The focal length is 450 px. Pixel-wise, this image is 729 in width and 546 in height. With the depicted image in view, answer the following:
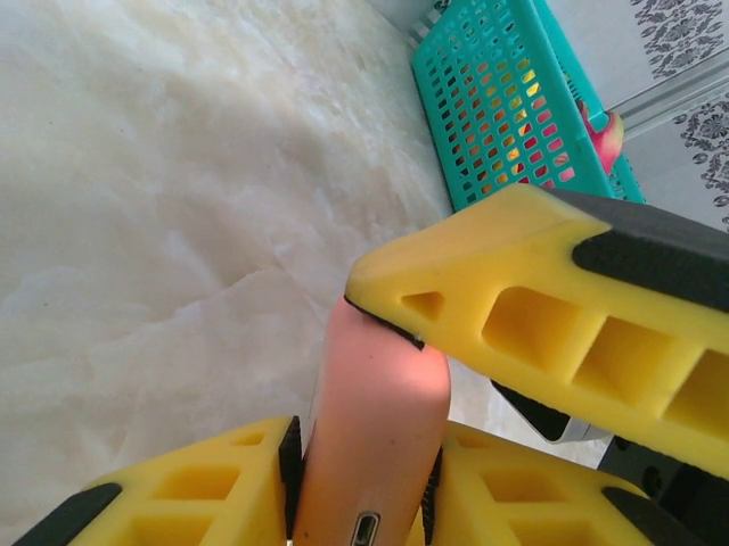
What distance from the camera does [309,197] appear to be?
0.702ft

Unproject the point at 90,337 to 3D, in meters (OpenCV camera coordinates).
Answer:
(-0.072, 0.016, 0.119)

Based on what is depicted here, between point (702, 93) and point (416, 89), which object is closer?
point (416, 89)

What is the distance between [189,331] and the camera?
0.14m

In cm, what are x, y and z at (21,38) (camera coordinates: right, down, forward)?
(-10.1, -7.2, 13.4)

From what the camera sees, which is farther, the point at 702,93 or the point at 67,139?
the point at 702,93

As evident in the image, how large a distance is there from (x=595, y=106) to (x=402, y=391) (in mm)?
604

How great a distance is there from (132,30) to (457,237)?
16.4 centimetres

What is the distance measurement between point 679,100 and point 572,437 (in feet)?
1.95

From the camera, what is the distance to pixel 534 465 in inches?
2.68

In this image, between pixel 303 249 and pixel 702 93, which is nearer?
pixel 303 249

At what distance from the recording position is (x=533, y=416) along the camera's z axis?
0.508 feet

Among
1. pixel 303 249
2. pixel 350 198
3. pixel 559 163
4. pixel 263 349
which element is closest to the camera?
pixel 263 349

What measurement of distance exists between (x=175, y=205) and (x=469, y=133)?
0.786 ft

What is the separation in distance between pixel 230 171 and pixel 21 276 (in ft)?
0.29

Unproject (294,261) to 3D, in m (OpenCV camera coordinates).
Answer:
(-0.026, -0.007, 0.191)

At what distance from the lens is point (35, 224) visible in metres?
0.12

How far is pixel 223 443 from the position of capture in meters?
0.08

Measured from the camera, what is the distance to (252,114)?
0.20 m

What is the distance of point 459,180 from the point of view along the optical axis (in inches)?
13.14

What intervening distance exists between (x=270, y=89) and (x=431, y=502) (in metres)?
0.20

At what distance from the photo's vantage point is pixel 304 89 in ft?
0.80

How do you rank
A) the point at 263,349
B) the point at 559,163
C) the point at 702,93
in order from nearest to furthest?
the point at 263,349 < the point at 559,163 < the point at 702,93
